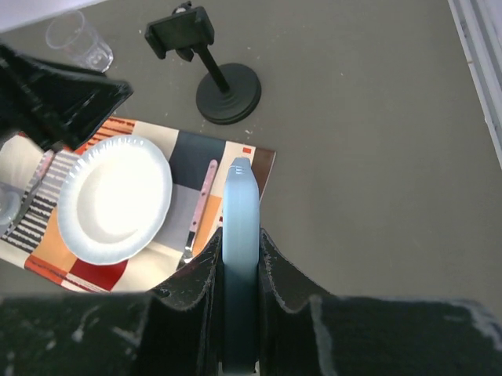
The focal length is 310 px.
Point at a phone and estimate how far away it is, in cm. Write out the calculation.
Pixel: (240, 211)
Edges: (222, 265), (257, 266)
Apparent size = √((257 - 222)² + (266 - 265)²) = 35 px
True size ≈ 1.1 cm
Distance = focal length · true size / apparent size = 310 · 1.1 / 35 = 9.7 cm
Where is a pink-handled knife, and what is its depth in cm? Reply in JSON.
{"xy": [201, 206], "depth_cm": 46.7}
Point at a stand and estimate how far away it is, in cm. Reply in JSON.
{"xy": [227, 90], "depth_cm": 50.1}
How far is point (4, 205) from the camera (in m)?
0.553
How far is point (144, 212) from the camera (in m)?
0.478
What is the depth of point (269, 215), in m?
0.445
